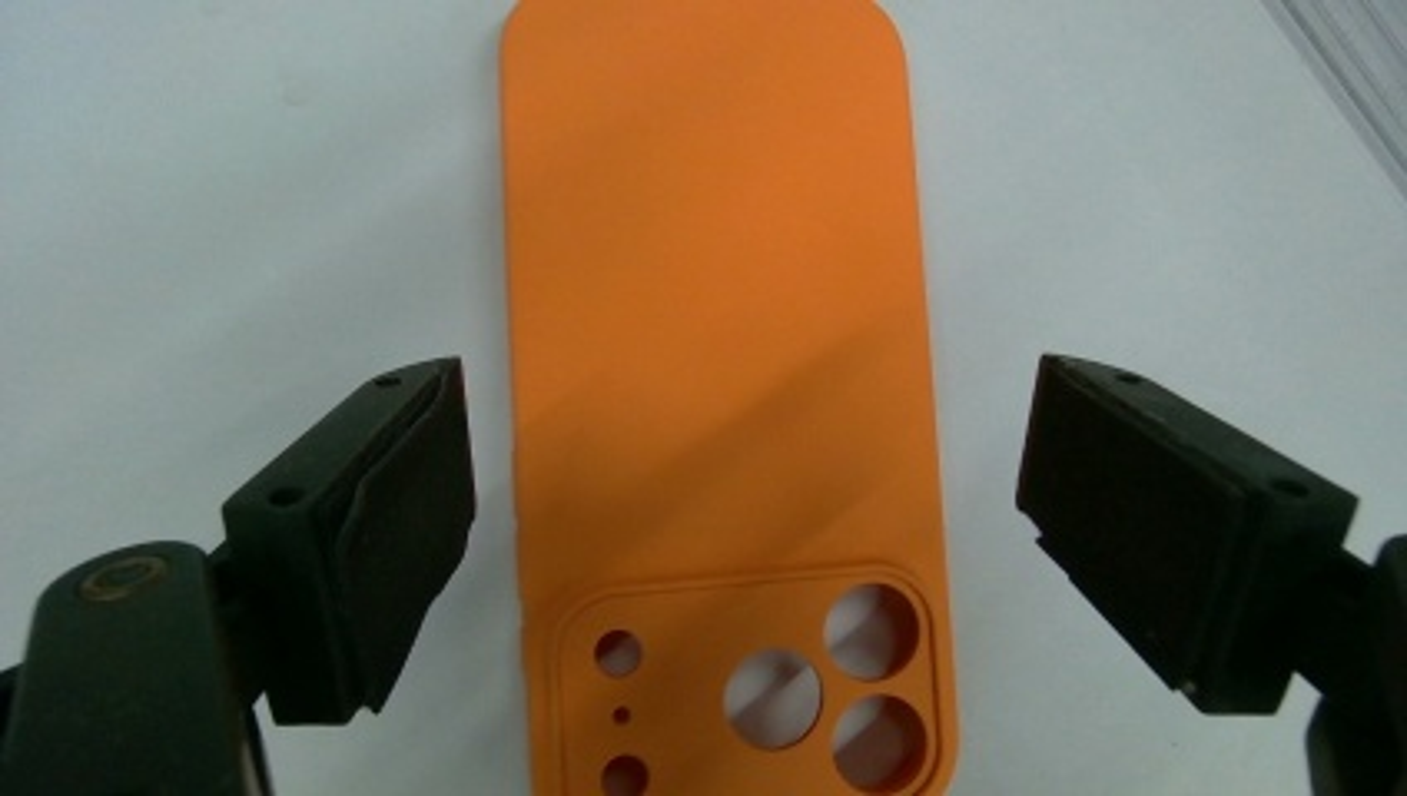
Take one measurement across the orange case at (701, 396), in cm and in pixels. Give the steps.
Real size ≈ 7.4 cm
Edges: (515, 405), (929, 387)
Size in the image = √((929 − 515)² + (405 − 387)²) = 414 px
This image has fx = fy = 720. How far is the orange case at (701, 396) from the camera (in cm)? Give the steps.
Distance = focal length × real size ÷ size in the image = 720 × 7.4 ÷ 414 = 12.9 cm
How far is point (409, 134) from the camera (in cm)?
13.3
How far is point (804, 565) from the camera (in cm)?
12.5
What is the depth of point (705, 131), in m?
0.129
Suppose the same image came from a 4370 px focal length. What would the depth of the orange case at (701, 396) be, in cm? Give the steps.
Distance = focal length × real size ÷ size in the image = 4370 × 7.4 ÷ 414 = 78.1 cm
